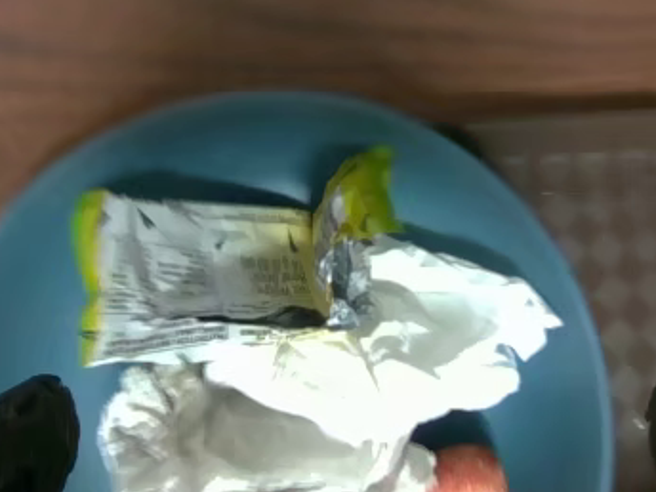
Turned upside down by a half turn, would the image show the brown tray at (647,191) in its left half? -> yes
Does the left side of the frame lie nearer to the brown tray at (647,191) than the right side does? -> no
